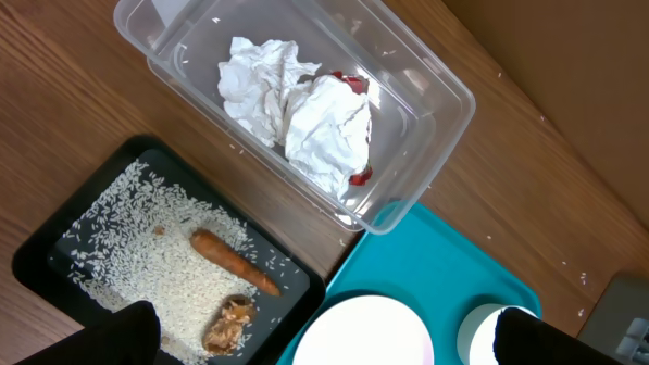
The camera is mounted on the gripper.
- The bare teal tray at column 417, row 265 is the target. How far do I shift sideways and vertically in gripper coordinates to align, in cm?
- It's 11.9 cm right and 21.8 cm down in the gripper's frame.
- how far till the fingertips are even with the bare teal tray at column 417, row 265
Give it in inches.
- Roughly 12.3 in.
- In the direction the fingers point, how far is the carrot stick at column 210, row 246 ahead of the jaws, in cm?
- 25.0 cm ahead.
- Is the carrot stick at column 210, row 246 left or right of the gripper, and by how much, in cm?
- My estimate is 12.9 cm left.
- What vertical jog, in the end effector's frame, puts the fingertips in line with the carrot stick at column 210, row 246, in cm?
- For the arm to point straight at the carrot stick at column 210, row 246, its up/down shift in the gripper frame is 14.4 cm down.
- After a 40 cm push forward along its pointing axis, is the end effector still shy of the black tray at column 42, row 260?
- nope
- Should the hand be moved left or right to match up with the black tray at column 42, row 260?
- Hmm, left.
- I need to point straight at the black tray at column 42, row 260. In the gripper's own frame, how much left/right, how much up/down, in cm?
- The sideways and vertical offset from the gripper's axis to the black tray at column 42, row 260 is 29.7 cm left and 14.7 cm down.
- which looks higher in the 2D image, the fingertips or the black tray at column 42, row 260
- The black tray at column 42, row 260 is higher in the 2D image.
